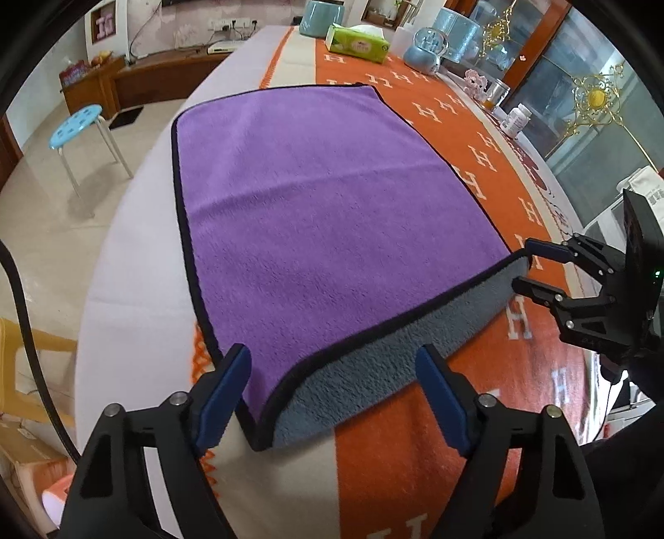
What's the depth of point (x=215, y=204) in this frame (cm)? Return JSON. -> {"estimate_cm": 16.6}
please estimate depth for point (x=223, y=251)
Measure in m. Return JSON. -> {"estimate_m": 0.153}
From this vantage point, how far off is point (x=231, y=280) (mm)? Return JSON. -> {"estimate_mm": 147}
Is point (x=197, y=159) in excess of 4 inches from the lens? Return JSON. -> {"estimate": true}
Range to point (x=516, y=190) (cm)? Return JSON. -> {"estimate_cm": 31.8}
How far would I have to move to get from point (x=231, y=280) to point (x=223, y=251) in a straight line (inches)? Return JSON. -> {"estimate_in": 0.8}
